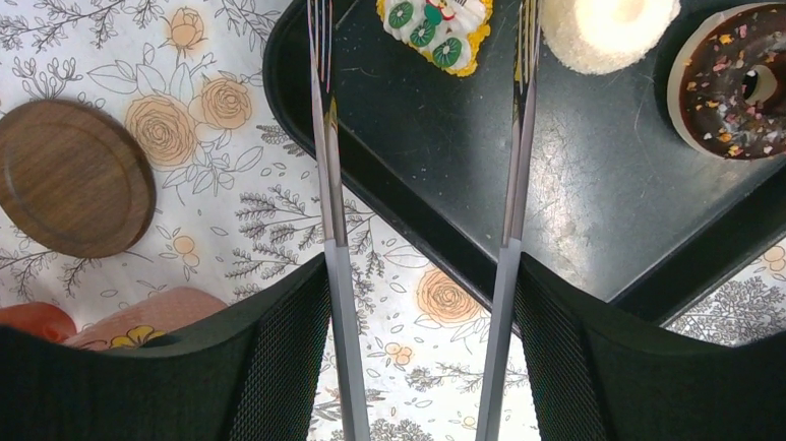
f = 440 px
- How far forward until the jaws are level with the doughnut at (764, 67) in cm?
- 9.1cm
- In this picture, the doughnut at (764, 67) is left of the gripper or right?
- right
